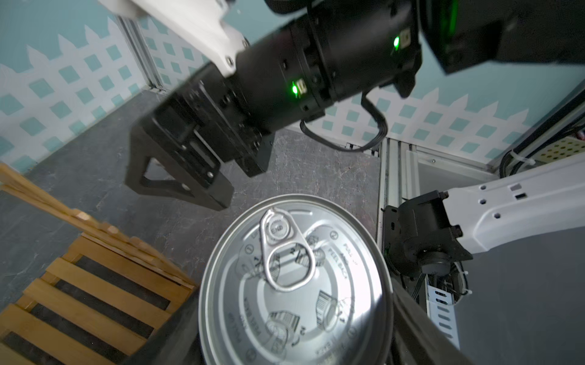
Compute the depth of point (261, 117) in camera coordinates. Report lengths in centimetres.
Looks like 13.3 centimeters.
how far away is point (528, 85) from the camera in this shot
Report lengths in centimetres.
Looks like 39.2 centimeters.
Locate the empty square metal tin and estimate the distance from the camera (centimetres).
I can't see the empty square metal tin here.
